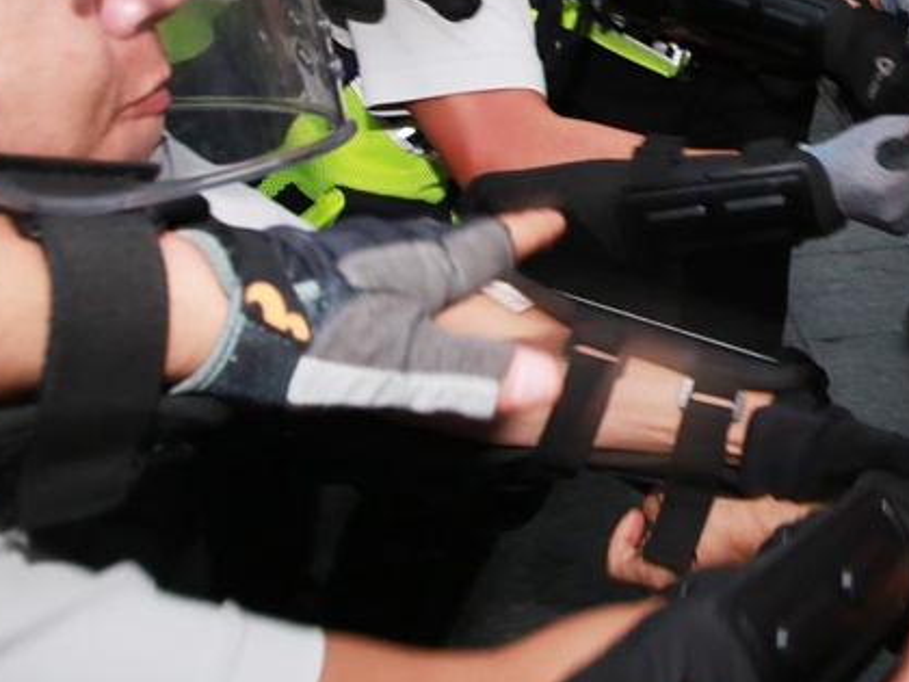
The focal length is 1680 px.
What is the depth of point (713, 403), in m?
0.920
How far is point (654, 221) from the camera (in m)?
1.027
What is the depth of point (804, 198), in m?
1.025
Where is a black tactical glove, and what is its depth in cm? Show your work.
Location: (356, 315)
Edges: (226, 323), (507, 345)
Size in the image = sqrt((507 - 226)**2 + (345 - 323)**2) = 282 px
Actual size ~ 11.5 cm
Distance from the camera = focal length * actual size / size in the image = 1680 * 11.5 / 282 = 68.5 cm
